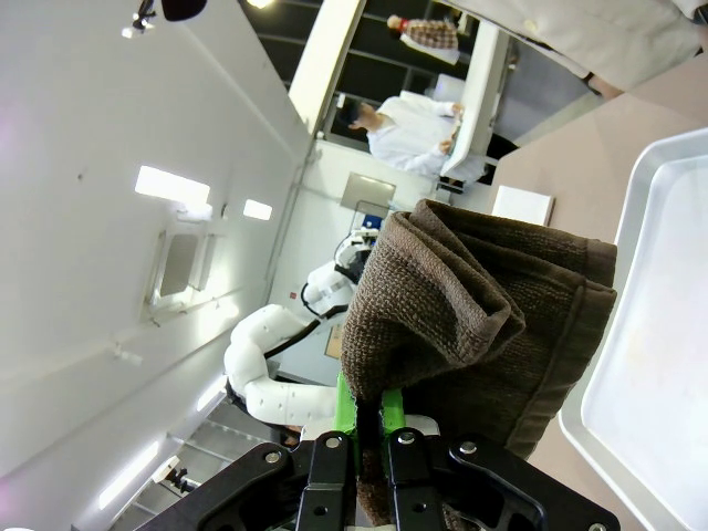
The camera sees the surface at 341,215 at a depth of 598.7 centimeters.
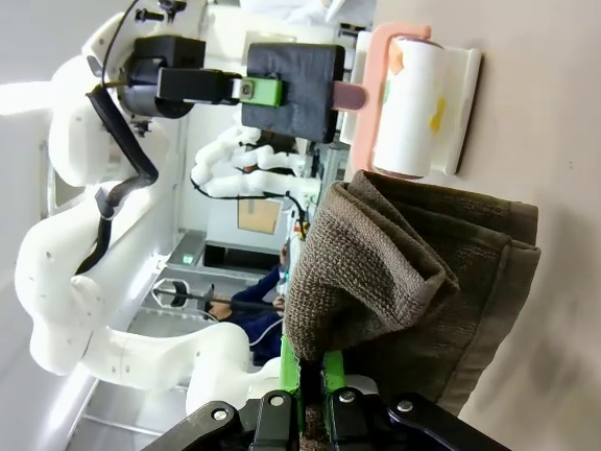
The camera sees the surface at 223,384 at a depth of 64.4 centimeters.
